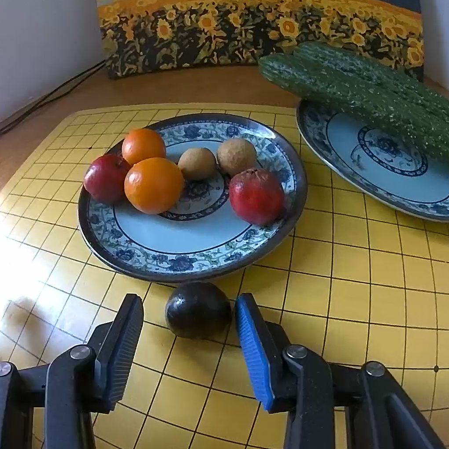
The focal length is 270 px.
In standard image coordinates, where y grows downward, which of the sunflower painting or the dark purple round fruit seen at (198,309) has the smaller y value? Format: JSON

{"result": "the sunflower painting"}

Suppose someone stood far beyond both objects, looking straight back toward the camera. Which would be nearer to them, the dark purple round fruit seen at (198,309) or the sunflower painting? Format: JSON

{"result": "the sunflower painting"}

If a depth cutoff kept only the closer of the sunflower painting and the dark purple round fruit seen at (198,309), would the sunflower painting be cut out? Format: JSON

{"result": "yes"}

